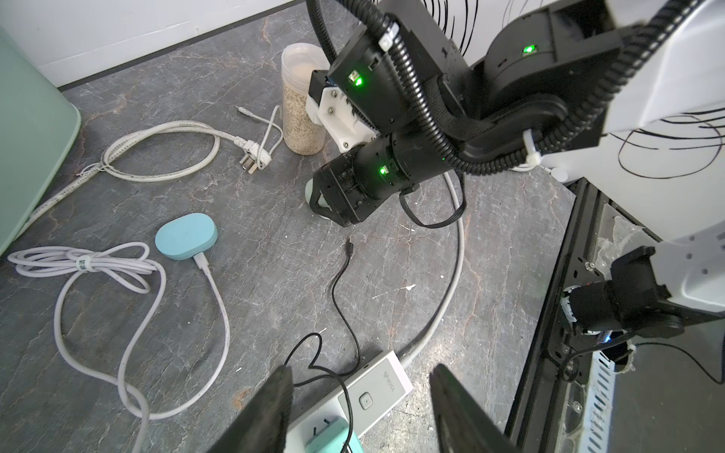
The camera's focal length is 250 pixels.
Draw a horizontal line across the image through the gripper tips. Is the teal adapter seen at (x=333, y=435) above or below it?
Below.
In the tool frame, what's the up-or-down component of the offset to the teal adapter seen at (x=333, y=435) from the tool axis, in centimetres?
17.6 centimetres down.
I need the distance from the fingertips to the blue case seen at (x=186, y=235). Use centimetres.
Approx. 27.5 centimetres.
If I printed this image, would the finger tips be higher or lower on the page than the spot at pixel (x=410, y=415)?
Higher.
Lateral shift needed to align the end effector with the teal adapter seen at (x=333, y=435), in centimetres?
2.5 centimetres to the left.
